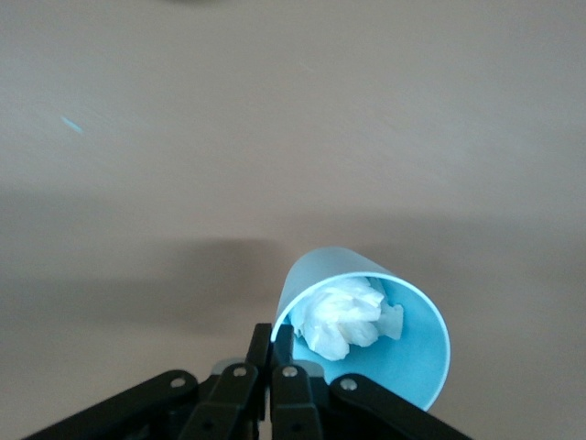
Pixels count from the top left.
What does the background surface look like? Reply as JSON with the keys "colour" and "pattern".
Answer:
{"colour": "greyish beige", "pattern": "plain"}
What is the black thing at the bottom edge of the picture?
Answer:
a robot gripper
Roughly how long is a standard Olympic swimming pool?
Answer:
50 metres
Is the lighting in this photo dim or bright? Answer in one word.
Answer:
Dim
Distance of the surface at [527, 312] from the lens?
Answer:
35.0 cm
